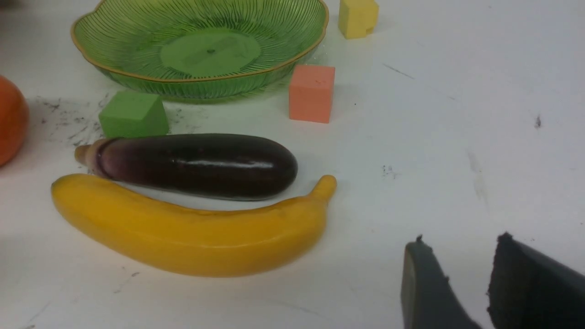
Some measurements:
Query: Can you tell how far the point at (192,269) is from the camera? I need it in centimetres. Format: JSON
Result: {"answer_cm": 23.5}
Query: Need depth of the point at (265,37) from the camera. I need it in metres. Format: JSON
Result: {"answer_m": 0.470}
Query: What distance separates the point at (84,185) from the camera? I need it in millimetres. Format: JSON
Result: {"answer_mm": 260}
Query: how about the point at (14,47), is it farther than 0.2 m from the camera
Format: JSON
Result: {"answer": true}
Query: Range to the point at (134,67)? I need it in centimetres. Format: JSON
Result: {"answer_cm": 41.4}
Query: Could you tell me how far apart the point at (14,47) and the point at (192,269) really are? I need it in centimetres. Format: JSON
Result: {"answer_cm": 36.7}
